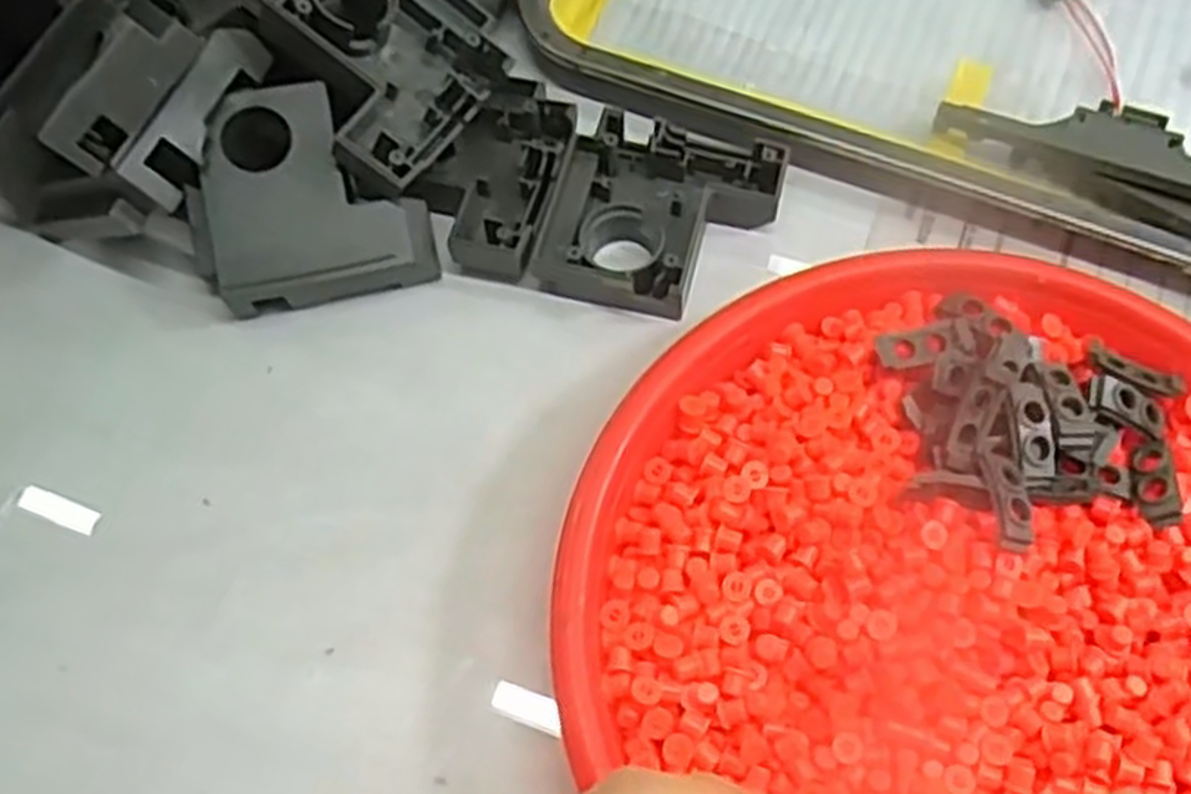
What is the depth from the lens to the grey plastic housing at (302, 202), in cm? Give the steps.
Opposite edges: (208, 247), (424, 202)
True size parallel to the image plane ≈ 8.0 cm
Apparent size = √((424 − 208)² + (247 − 202)²) = 221 px
Focal length ≈ 1040 px
Depth = focal length × true size / apparent size = 1040 × 8.0 / 221 = 37.6 cm
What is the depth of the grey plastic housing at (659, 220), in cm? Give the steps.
Opposite edges: (561, 168), (773, 220)
True size parallel to the image plane ≈ 8.2 cm
Apparent size = √((773 − 561)² + (220 − 168)²) = 218 px
Depth = focal length × true size / apparent size = 1040 × 8.2 / 218 = 39.1 cm
